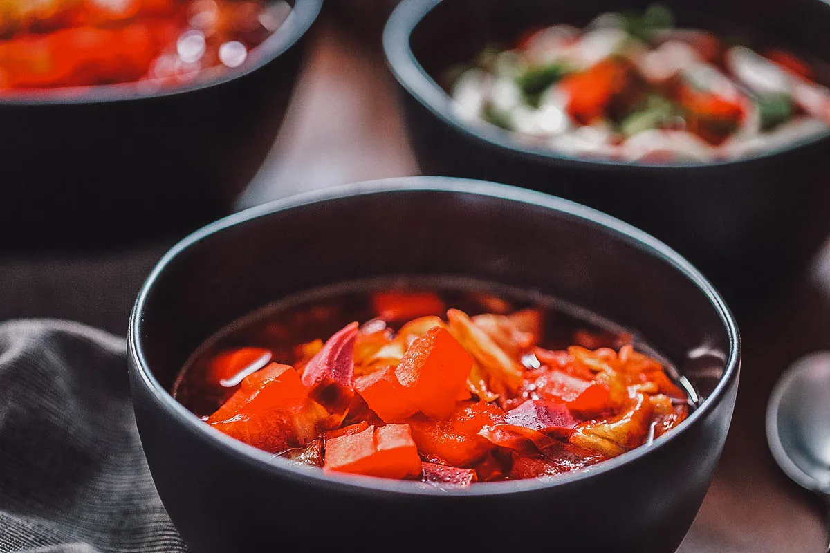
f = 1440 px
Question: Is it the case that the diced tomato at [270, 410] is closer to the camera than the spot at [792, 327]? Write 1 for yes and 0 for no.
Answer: 1

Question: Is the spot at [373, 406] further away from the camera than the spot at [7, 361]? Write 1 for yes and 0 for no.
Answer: 0

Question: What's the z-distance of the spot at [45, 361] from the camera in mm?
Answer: 384

